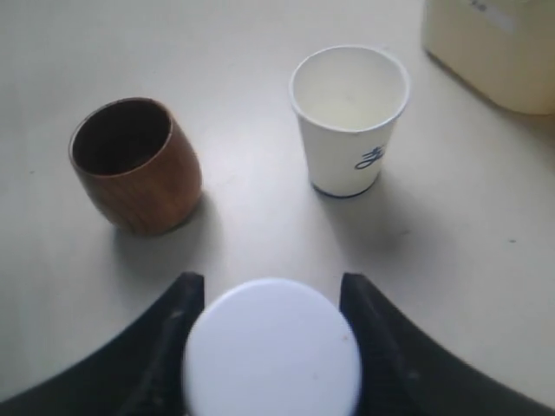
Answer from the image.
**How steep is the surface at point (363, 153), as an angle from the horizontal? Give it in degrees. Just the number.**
80

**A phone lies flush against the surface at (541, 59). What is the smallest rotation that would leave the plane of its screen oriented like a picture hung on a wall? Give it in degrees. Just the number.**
6

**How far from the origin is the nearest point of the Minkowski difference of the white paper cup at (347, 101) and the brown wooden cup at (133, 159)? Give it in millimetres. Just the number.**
71

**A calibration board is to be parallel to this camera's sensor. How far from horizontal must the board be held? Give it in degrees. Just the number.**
33

